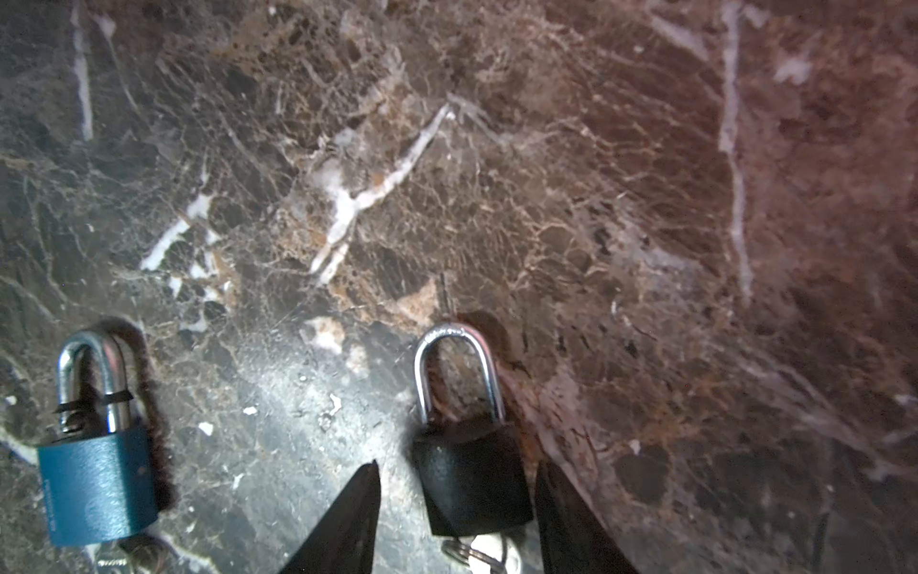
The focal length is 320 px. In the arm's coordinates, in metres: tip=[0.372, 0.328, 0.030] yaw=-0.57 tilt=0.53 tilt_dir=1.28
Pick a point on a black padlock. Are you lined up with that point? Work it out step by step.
Black padlock: at (472, 477)
Going straight down, the gripper lands at: (451, 481)
Error right in the image: about 0.006 m
Error up in the image: about 0.002 m
Image right, in the arm's axes = (cos(yaw), sin(yaw)) = (cos(-0.57), sin(-0.57)) = (0.842, -0.540)
Image up, in the arm's axes = (-sin(yaw), cos(yaw)) = (0.540, 0.842)
Move = error right * image right + error up * image up = 0.006 * (0.842, -0.540) + 0.002 * (0.540, 0.842) = (0.006, -0.002) m
Goal = tip + move = (0.372, 0.328) + (0.006, -0.002) = (0.378, 0.326) m
Length of the move = sqrt(0.006^2 + (-0.002)^2) = 0.006 m
Lined up (within 0.02 m)? 0.006 < 0.02, so yes
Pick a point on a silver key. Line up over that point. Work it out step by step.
Silver key: at (489, 554)
Going straight down, the gripper lands at: (451, 481)
Error right in the image: about 0.010 m
Error up in the image: about -0.028 m
Image right, in the arm's axes = (cos(yaw), sin(yaw)) = (cos(-0.57), sin(-0.57)) = (0.842, -0.540)
Image up, in the arm's axes = (-sin(yaw), cos(yaw)) = (0.540, 0.842)
Move = error right * image right + error up * image up = 0.010 * (0.842, -0.540) + (-0.028) * (0.540, 0.842) = (-0.007, -0.029) m
Goal = tip + move = (0.372, 0.328) + (-0.007, -0.029) = (0.365, 0.299) m
Length of the move = sqrt((-0.007)^2 + (-0.029)^2) = 0.030 m
Lined up already (within 0.02 m)? 0.030 >= 0.02, so no
